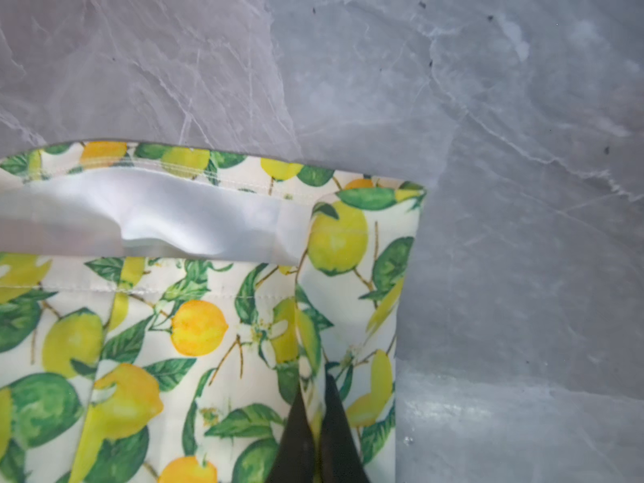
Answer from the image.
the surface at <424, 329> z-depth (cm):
11.9
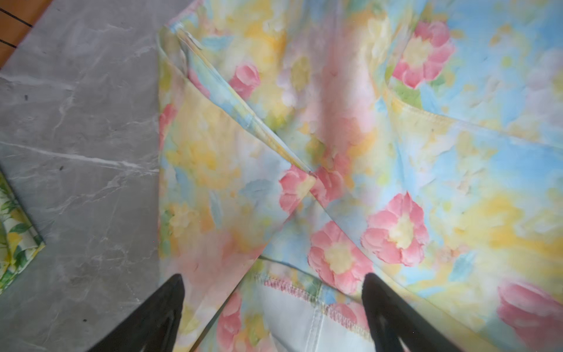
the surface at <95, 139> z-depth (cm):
20.9
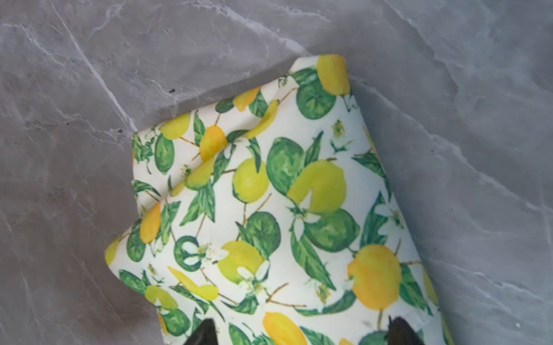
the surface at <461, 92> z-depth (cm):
14.3
